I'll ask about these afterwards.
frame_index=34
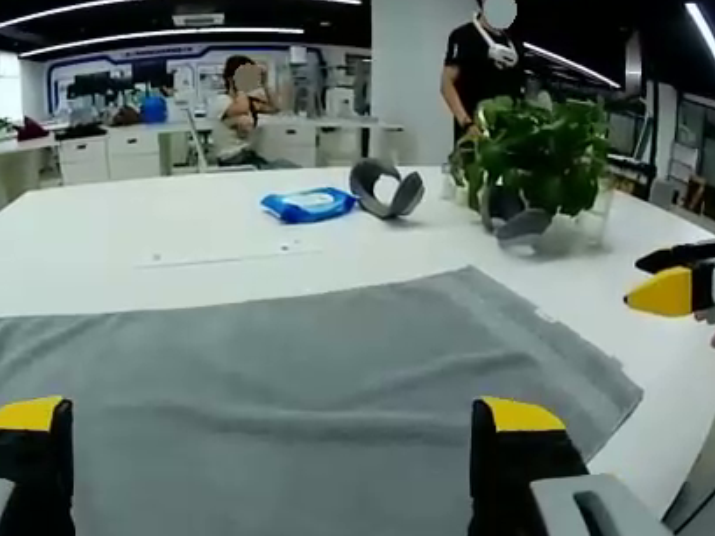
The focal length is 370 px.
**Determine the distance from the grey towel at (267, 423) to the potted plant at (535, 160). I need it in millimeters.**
663 mm

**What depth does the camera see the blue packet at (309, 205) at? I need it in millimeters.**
712 mm

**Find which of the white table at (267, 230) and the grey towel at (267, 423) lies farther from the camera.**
the white table

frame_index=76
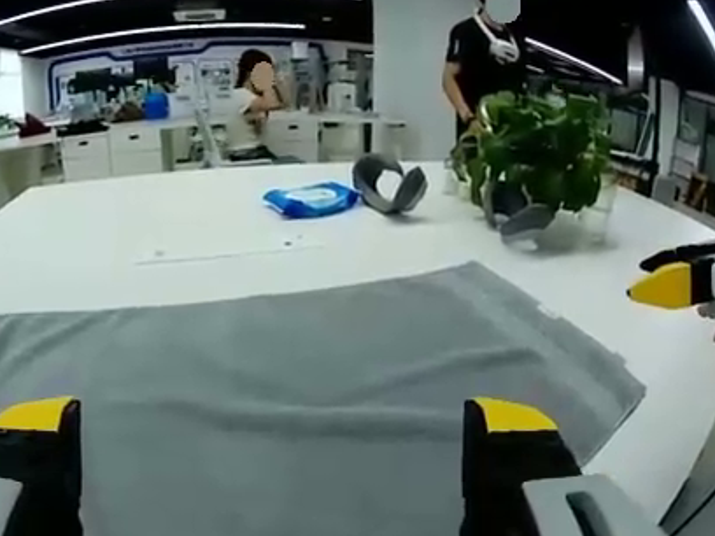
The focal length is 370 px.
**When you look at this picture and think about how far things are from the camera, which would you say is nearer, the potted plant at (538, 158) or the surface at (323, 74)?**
the potted plant at (538, 158)

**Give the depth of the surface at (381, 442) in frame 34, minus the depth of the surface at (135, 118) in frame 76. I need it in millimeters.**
-2581 mm

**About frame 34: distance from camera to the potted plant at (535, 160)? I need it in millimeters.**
658 mm

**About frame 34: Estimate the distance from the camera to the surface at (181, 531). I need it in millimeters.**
172 mm

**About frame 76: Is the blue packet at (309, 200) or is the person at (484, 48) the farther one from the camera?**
the person

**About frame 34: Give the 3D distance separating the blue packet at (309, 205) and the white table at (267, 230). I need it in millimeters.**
109 mm

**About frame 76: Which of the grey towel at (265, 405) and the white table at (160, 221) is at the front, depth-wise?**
the grey towel

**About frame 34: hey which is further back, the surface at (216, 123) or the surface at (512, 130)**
the surface at (216, 123)

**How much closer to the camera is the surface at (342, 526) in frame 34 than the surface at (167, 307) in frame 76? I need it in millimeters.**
191 mm

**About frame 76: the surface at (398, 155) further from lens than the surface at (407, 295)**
yes

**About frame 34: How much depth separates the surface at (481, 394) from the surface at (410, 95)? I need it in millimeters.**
3019 mm

